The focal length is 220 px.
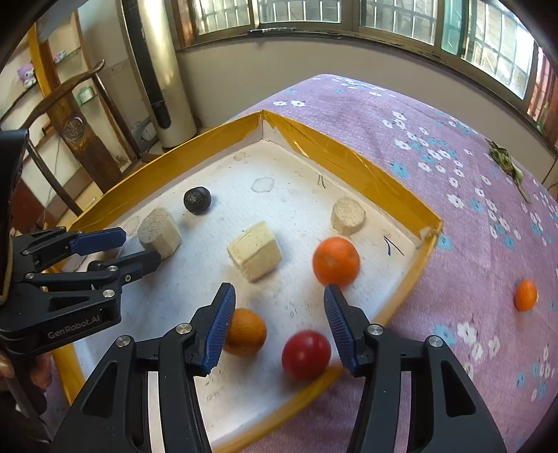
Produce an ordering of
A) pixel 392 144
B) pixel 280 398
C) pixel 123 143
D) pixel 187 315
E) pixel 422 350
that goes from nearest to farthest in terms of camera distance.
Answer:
pixel 422 350 < pixel 280 398 < pixel 187 315 < pixel 392 144 < pixel 123 143

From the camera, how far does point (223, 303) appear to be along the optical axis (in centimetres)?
9.8

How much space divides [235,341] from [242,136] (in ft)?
0.712

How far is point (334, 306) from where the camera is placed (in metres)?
0.099

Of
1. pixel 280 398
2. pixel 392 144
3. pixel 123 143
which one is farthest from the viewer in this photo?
pixel 123 143

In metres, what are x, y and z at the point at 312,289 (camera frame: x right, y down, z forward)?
(0.026, 0.041, 0.152)

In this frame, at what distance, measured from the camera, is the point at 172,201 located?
0.669 ft

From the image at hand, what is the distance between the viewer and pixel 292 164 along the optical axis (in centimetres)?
22.6

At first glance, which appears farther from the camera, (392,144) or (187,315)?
(392,144)

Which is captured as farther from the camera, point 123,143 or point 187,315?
point 123,143

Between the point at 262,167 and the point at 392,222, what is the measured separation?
0.476ft

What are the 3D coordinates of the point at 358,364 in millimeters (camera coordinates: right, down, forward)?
(30, 48, 63)

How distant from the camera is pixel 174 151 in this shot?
0.190m

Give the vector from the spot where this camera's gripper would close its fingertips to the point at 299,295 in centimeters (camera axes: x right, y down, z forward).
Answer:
(1.5, 0.9, 2.1)

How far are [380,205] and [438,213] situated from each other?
0.080 metres

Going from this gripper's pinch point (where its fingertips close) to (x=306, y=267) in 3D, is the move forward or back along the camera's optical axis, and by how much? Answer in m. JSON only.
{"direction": "forward", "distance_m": 0.033}

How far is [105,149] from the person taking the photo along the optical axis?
0.575 m

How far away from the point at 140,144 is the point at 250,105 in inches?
44.27

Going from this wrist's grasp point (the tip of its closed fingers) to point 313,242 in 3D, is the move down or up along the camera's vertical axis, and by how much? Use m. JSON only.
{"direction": "up", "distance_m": 0.029}

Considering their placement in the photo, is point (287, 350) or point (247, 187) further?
point (247, 187)

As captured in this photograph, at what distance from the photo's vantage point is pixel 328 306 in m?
0.111

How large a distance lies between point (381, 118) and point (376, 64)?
87.0 centimetres

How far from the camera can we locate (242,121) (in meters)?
0.221

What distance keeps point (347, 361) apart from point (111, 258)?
22.0 cm

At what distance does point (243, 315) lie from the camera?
0.119 meters

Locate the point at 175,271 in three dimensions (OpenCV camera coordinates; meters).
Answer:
(-0.084, 0.032, 0.162)

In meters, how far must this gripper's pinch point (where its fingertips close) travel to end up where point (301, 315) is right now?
0.029
